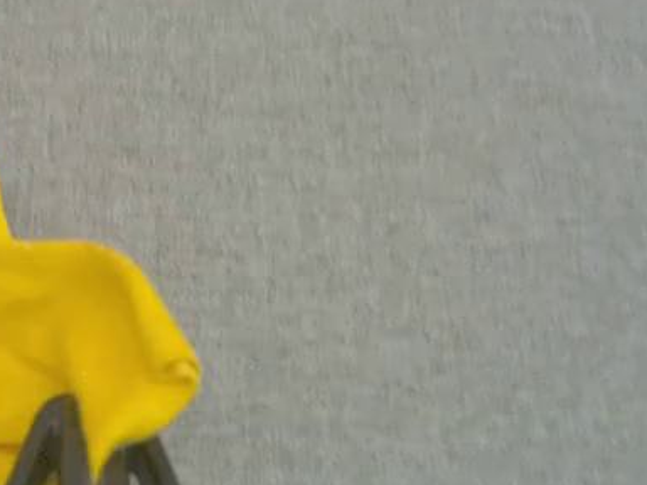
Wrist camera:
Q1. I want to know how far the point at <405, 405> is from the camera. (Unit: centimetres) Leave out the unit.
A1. 17

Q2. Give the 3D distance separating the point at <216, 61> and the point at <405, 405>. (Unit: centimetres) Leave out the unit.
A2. 9

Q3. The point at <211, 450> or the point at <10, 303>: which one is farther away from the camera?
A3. point at <211, 450>

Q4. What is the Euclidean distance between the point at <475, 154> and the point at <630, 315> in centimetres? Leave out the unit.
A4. 5

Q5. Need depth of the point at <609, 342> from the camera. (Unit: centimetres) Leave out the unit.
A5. 19

